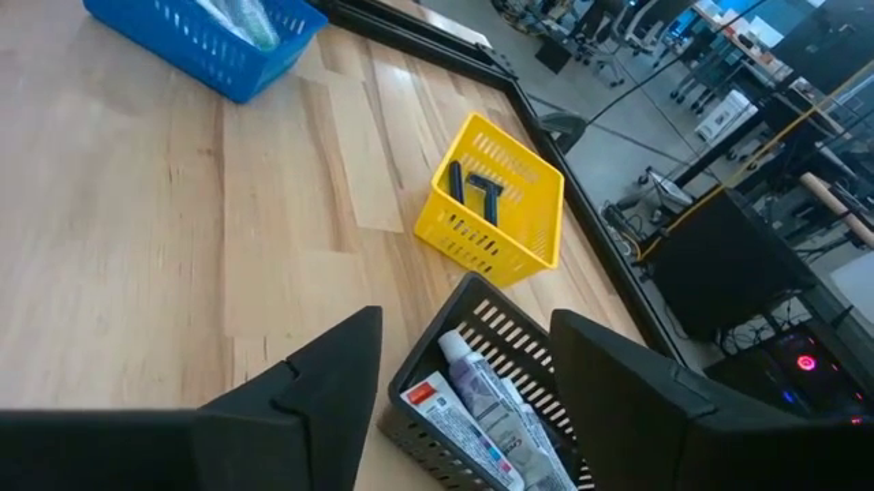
[request] The black bin located at (x=492, y=397) — how far ahead of the fingertips along the approach axis?
[reply] Around 4.9 inches
[request] From the jaws, how far left or right is the black bin located at (x=492, y=397)?
[reply] Right: 1.0 inches
[request] Teleop check: in the wrist view, should I jog up or down to line up with the black bin located at (x=492, y=397), and how far?
[reply] Down: 4.9 inches
